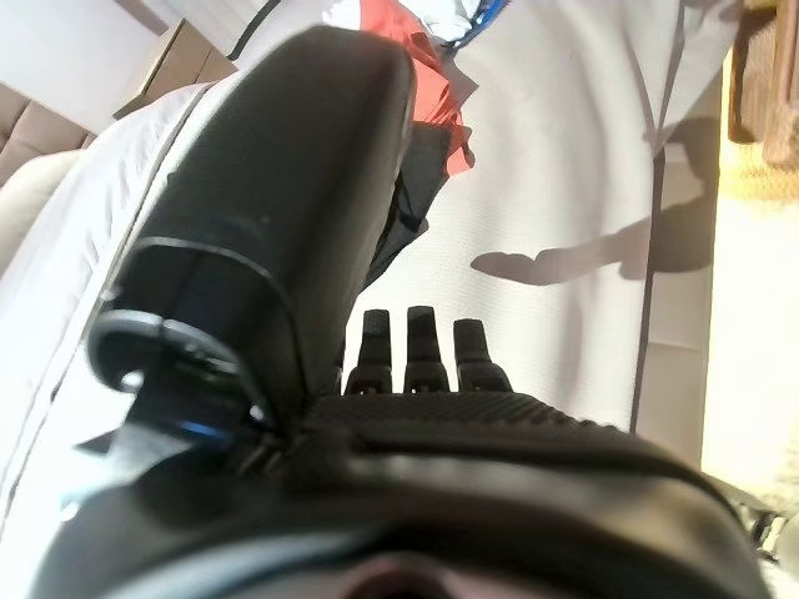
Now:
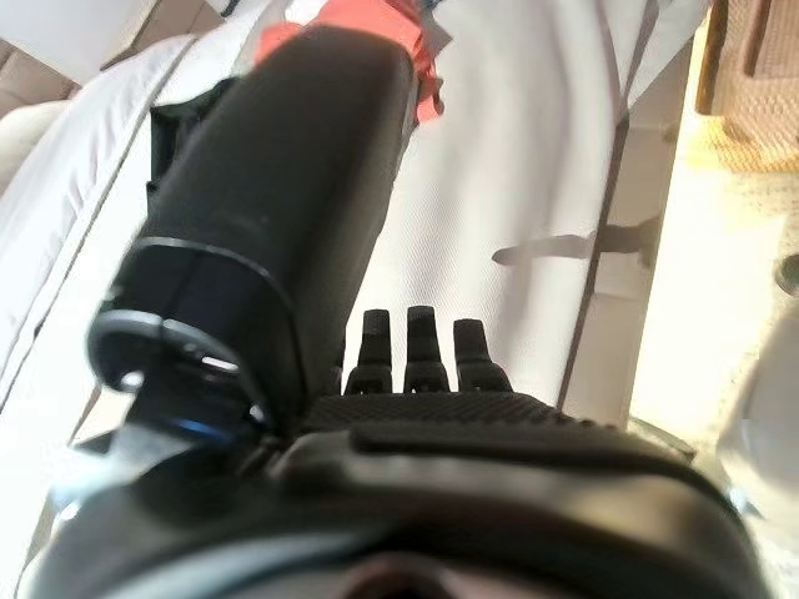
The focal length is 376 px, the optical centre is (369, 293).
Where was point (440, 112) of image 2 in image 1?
[471, 165]
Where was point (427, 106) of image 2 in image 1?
[457, 158]
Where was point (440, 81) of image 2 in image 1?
[468, 130]
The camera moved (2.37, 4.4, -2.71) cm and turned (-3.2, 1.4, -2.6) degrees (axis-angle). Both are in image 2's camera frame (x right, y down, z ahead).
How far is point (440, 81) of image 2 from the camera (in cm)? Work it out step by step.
Same point in image 1: (468, 130)
Lens distortion: small
With the camera's turn undone = (468, 130) rotated by (3.2, -1.4, 2.6) degrees = (469, 110)
Parallax in x = 469 − 440 = 29 px
Pixels from centre = 469 − 369 = 100 px
Depth = (focal length × move right − pixels from centre × move ahead) / parallax = (376 × 2.37 − 100 × (-2.71)) / 29 = (891.12 − (-271)) / 29 = 1162.12 / 29 = 40.1 cm
